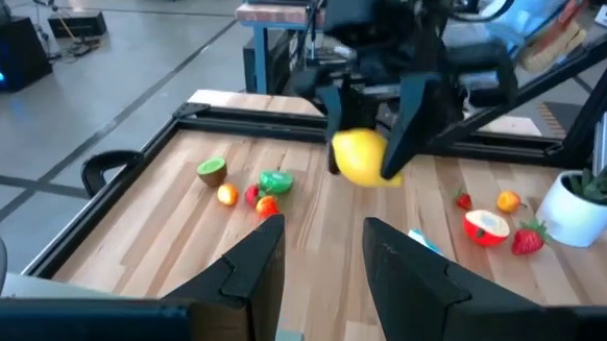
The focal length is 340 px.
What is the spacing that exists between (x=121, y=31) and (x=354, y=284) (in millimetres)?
4820

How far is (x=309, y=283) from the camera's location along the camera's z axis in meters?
0.41

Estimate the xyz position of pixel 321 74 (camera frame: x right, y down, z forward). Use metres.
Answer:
(0.016, -0.087, 0.308)

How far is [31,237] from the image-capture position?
1.56 meters

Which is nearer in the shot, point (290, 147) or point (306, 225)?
point (306, 225)

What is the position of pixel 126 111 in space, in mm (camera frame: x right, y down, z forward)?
(-1377, -463, 2584)

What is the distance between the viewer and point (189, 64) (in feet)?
11.01

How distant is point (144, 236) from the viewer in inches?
18.11

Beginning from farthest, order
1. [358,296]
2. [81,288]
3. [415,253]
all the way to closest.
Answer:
[358,296], [81,288], [415,253]

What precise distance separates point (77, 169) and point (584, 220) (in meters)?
2.32

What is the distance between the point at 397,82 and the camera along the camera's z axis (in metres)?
0.27

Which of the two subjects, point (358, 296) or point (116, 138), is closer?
point (358, 296)

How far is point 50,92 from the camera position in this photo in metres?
2.83

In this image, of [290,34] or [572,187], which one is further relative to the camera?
[290,34]

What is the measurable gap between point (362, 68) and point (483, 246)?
12.63 inches

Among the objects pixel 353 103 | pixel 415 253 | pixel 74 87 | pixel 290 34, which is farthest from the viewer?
pixel 74 87

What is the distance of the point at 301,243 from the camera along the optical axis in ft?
1.50

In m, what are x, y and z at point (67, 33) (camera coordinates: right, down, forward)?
(-2.776, -1.606, 3.873)

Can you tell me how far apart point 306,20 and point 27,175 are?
1.84 m

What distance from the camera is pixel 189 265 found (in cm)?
42.4

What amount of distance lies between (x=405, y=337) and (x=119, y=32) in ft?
16.38

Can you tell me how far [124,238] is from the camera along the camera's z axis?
45.5 cm

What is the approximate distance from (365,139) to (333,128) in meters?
0.04
